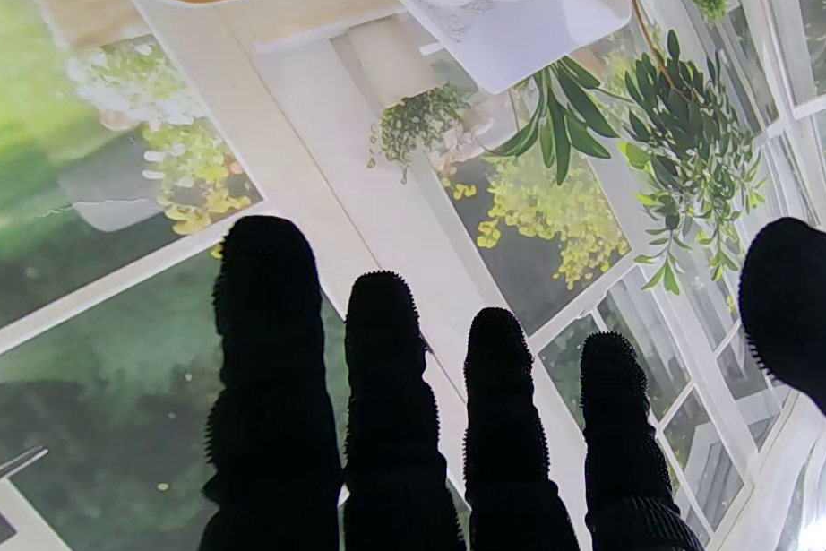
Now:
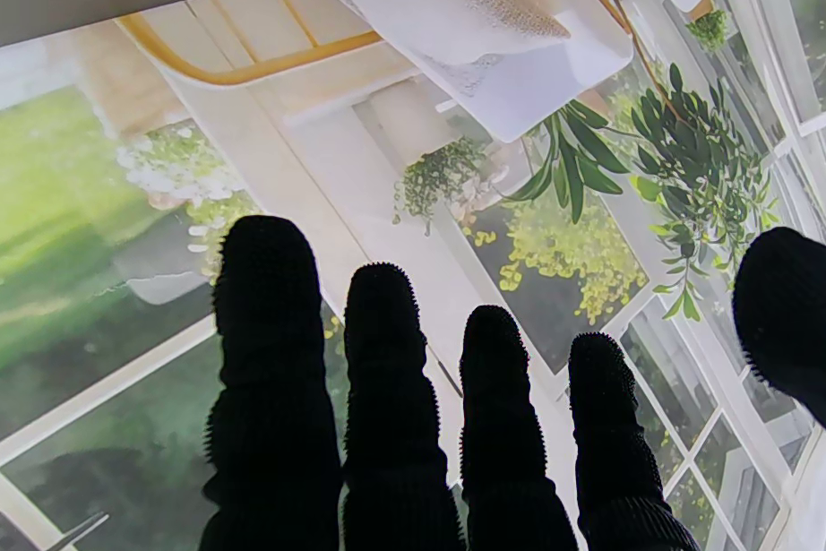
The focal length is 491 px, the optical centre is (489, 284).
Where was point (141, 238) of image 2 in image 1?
[91, 159]
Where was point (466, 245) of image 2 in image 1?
[444, 196]
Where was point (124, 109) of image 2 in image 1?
[77, 18]
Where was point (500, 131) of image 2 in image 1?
[487, 81]
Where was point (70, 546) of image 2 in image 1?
[4, 480]
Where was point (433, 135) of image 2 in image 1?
[415, 78]
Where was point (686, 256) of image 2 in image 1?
[670, 228]
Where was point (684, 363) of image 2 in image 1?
[660, 335]
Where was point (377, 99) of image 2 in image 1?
[357, 34]
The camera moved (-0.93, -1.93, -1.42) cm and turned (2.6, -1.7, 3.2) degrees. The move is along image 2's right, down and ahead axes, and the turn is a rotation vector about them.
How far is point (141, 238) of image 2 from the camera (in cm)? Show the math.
Match in image 1: (91, 159)
Lens distortion: small
Corrected for the turn = (91, 159) rotated by (-2.6, 1.7, -3.2) degrees = (113, 206)
Parallax in y = 206 − 238 = -32 px
Pixels from centre = 206 − 284 = -78 px
Depth = (focal length × move down − pixels from centre × move ahead) / parallax = (491 × (-1.93) − (-78) × (-1.42)) / (-32) = (-947.63 − 110.76) / (-32) = -1058.39 / (-32) = 33.1 cm
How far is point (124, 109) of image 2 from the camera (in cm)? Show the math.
Match in image 1: (77, 18)
Lens distortion: too large to triangulate
Depth ≈ 33.7 cm
